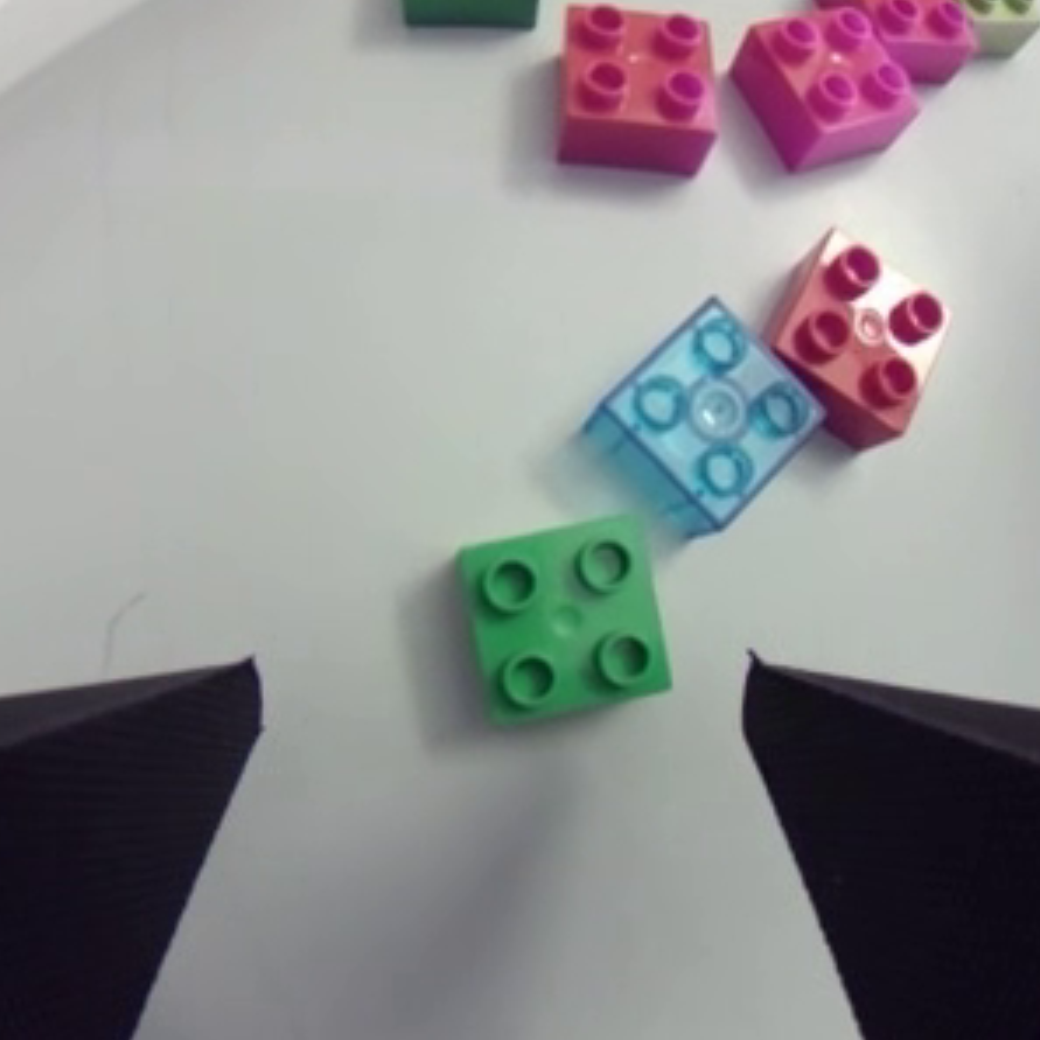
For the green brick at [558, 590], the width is 3.2 centimetres.
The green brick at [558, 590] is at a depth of 13.9 centimetres.
